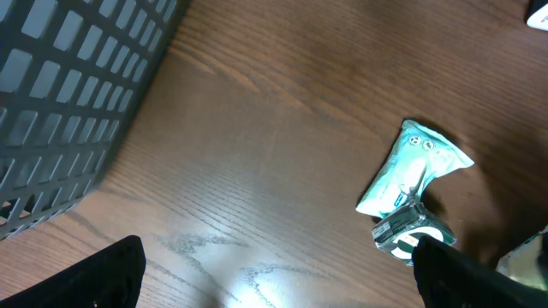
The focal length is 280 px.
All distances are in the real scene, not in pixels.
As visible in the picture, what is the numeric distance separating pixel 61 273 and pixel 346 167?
1.002 feet

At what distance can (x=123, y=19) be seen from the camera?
0.725 ft

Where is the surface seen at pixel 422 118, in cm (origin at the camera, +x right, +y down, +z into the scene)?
(17.9, -4.4, 33.7)

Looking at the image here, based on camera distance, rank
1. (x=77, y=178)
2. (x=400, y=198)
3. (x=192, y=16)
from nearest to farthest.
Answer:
1. (x=77, y=178)
2. (x=400, y=198)
3. (x=192, y=16)

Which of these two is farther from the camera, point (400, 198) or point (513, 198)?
point (513, 198)

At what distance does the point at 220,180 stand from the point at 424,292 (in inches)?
11.12

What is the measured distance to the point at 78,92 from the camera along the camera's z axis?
0.210m

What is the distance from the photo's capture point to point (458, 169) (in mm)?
338

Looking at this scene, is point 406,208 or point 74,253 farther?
point 74,253

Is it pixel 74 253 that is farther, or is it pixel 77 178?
pixel 74 253

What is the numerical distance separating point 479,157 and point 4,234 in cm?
47.9

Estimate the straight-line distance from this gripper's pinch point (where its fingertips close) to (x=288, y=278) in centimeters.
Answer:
27.8

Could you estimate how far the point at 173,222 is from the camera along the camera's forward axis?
0.345 meters

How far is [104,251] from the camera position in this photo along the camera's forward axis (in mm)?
81

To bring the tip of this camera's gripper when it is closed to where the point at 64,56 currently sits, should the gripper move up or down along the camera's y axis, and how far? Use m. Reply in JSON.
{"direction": "up", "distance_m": 0.098}

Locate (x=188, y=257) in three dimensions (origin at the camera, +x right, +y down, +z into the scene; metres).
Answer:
(-0.109, 0.128, 0.346)

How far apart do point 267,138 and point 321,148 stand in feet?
0.220

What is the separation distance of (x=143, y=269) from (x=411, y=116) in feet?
1.086

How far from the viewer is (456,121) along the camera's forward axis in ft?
1.105

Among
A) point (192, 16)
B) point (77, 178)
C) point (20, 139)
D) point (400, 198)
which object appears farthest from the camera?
point (192, 16)

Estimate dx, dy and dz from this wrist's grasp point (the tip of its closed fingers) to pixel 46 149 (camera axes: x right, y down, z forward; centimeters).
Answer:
(-17.2, -3.8, 11.2)

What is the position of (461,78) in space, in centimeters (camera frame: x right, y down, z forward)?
(22.7, -9.3, 33.5)

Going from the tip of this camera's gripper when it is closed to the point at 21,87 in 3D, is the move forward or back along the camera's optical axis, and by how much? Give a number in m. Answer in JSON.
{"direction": "forward", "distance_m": 0.064}

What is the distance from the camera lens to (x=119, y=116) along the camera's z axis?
0.984 ft

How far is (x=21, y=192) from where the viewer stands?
0.203 m

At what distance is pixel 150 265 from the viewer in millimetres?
347

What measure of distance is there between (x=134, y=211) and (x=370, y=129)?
0.310 meters
